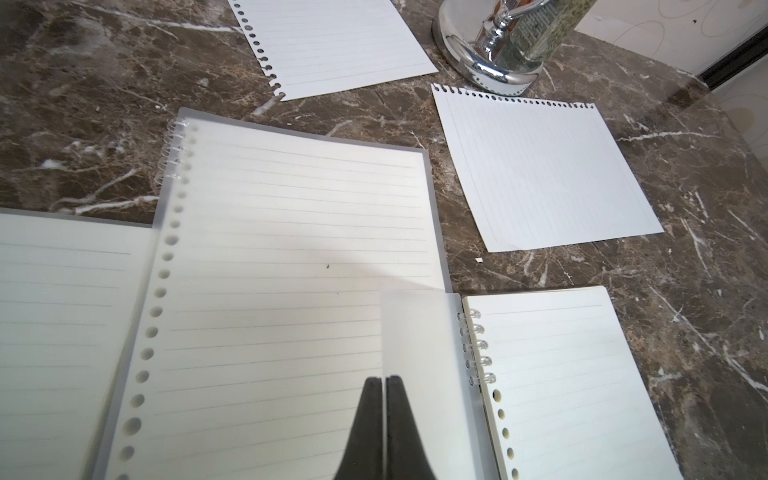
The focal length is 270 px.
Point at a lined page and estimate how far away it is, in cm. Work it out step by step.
Pixel: (326, 45)
Edge pixels: (253, 50), (423, 50)
Span in pixels = 423 − 253 = 170 px
Actual span ≈ 17.6 cm
Distance from the camera = focal length × actual span ÷ span in pixels = 270 × 17.6 ÷ 170 = 28.0 cm
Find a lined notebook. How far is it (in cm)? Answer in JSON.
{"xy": [569, 407], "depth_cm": 18.9}
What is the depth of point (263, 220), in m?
0.176
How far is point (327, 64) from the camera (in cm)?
25.3
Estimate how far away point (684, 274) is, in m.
0.285
